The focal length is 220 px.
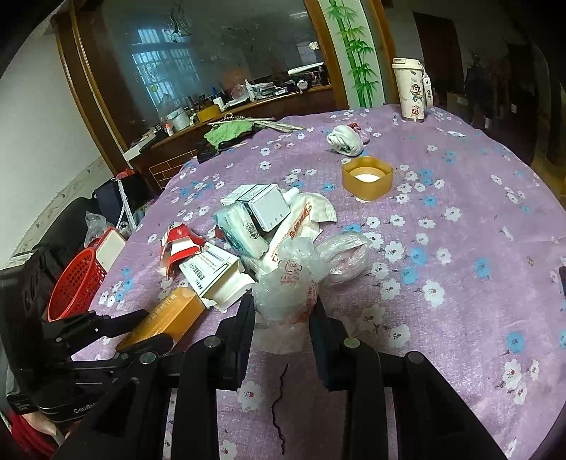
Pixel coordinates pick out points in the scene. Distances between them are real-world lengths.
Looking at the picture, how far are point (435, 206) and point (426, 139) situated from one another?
0.803 feet

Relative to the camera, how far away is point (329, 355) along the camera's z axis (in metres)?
0.07

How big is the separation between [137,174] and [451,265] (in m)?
1.47

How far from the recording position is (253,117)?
2.605 feet

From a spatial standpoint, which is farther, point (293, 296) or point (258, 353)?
point (258, 353)

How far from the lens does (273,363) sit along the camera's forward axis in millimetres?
159

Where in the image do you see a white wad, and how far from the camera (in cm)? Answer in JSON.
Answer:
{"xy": [345, 140], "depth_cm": 33.5}

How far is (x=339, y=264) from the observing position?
14.4 centimetres

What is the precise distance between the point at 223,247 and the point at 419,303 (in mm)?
235

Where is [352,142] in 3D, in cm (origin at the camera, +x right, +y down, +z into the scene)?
(12.8, -17.9, 33.6)

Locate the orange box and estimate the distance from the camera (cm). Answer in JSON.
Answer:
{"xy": [170, 313], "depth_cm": 17.7}

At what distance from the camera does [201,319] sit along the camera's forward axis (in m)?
0.21

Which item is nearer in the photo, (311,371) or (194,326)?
(311,371)

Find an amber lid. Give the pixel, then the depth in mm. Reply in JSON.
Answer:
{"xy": [368, 175], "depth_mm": 303}

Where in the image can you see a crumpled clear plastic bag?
[287,287]

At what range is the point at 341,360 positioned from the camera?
0.236 ft

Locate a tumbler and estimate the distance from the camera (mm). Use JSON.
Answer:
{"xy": [412, 90], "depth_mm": 376}

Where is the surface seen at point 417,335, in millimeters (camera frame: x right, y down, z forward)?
(111, 73, 136)

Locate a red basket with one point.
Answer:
(76,283)

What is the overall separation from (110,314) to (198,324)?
0.626 feet

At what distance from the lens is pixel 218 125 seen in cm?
62.1

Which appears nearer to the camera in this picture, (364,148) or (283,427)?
(283,427)

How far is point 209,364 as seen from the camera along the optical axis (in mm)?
67
